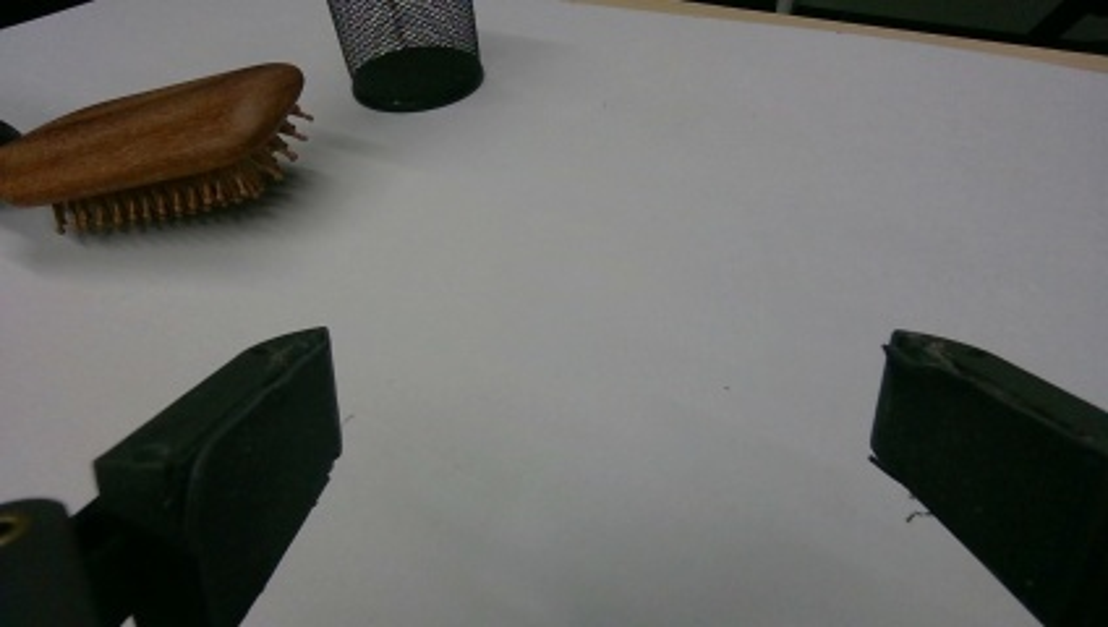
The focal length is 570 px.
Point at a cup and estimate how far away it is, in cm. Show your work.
Location: (403, 48)
Opposite edges: (343, 56), (479, 56)
Apparent size = 479 - 343 = 136 px
Actual size ~ 7.9 cm
Distance = focal length * actual size / apparent size = 570 * 7.9 / 136 = 33.1 cm
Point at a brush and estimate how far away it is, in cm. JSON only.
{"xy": [158, 139], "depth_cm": 23.6}
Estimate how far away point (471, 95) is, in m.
0.344
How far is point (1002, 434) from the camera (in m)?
0.070
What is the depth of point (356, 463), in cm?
17.4
